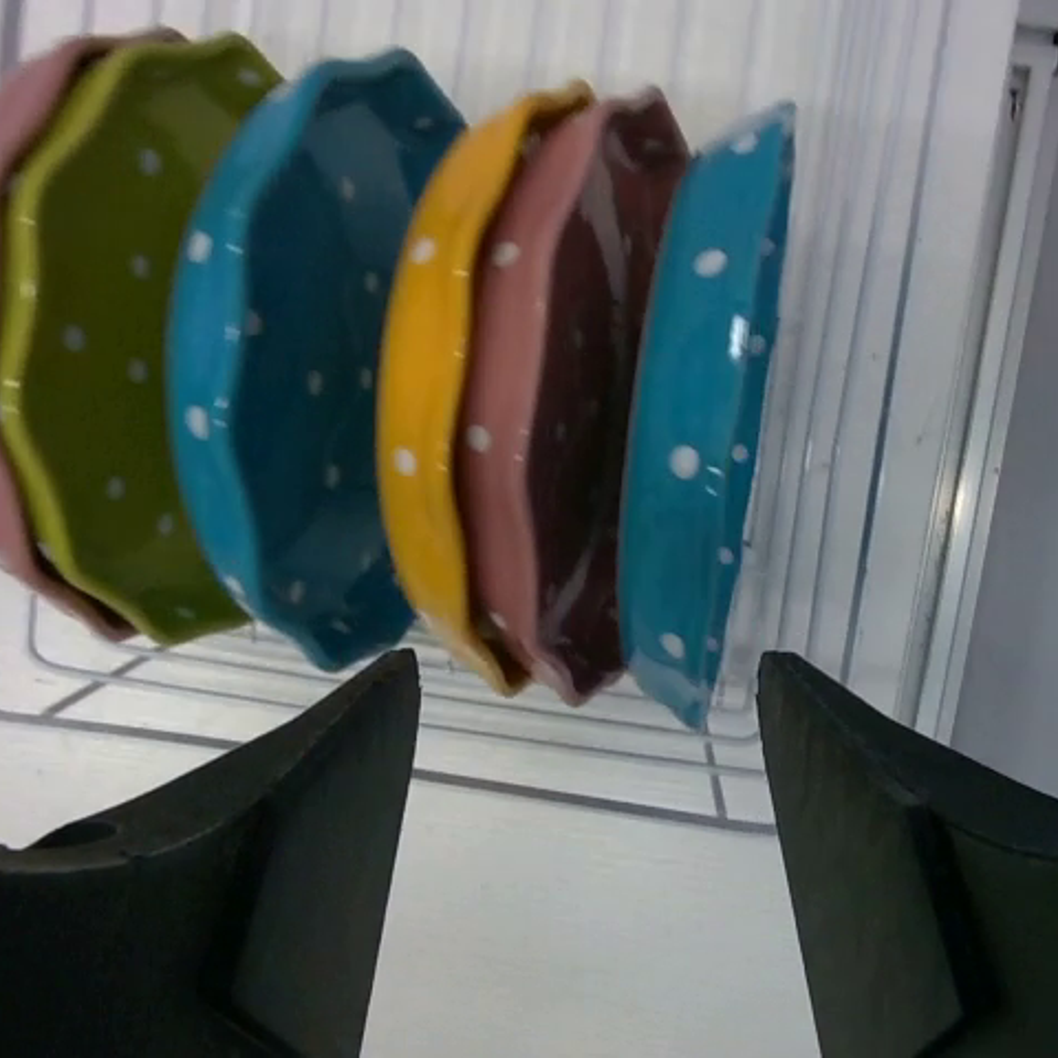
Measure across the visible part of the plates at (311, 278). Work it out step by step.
Actual size ≈ 15.4 cm
Edges: (275, 628), (334, 60)
Size in the image = sqrt((334 - 275)^2 + (628 - 60)^2) = 571 px
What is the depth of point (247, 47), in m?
0.266
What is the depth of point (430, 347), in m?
0.206
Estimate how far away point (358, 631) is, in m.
0.296
